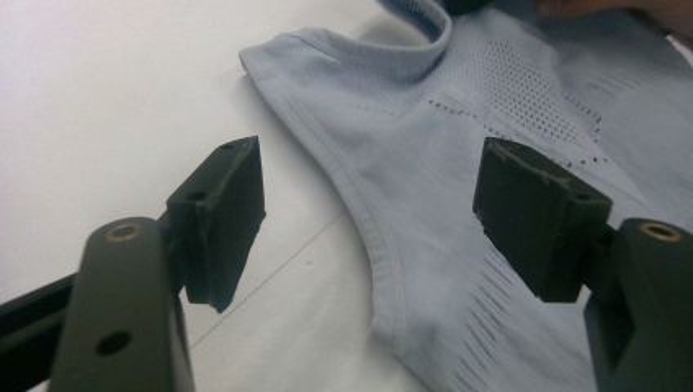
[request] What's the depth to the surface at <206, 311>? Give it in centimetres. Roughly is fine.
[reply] 16cm.
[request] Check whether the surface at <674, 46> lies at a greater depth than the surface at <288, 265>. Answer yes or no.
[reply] Yes.
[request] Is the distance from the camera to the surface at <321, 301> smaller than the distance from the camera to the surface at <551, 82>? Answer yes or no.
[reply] Yes.
